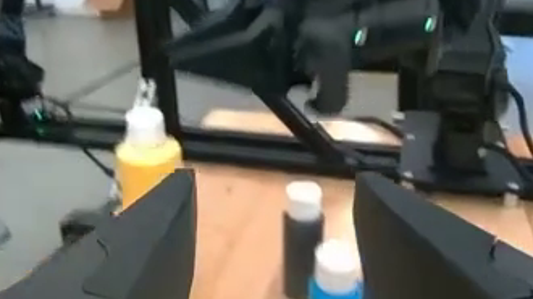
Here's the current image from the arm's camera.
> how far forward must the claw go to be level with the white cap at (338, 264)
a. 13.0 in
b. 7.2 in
b.
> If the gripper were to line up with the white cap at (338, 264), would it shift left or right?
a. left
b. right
b.
